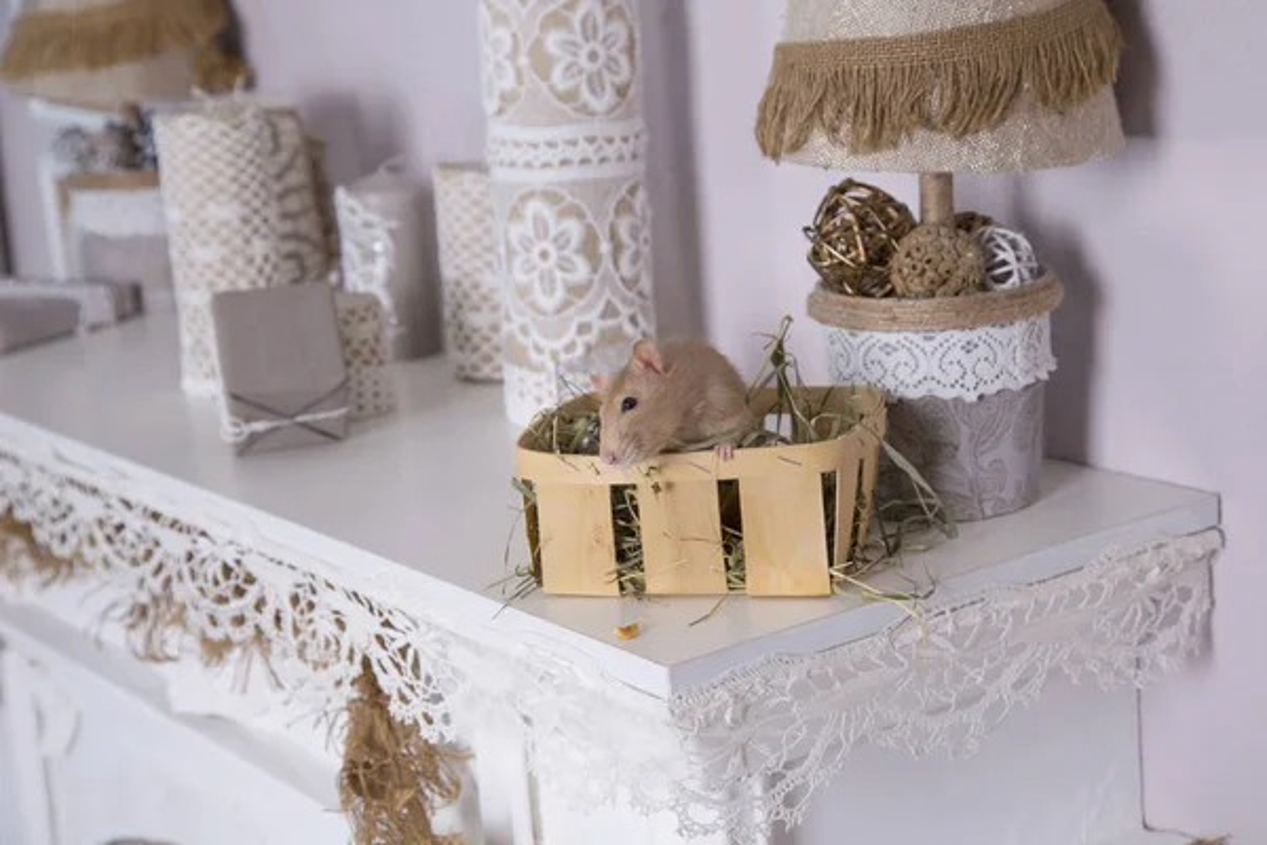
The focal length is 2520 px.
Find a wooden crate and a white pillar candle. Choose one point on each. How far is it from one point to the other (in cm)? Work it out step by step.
Wooden crate: at (700, 514), depth ~ 126.3 cm
White pillar candle: at (216, 218), depth ~ 181.3 cm
Gap in the image plane ~ 38.5 cm
Depth gap = 181.3 - 126.3 = 55.0 cm
Distance = sqrt(gap in the image plane**2 + depth gap**2) = sqrt(38.5**2 + 55.0**2) = 67.1 cm
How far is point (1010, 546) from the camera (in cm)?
132.6
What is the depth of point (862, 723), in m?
1.26
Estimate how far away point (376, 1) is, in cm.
201.1
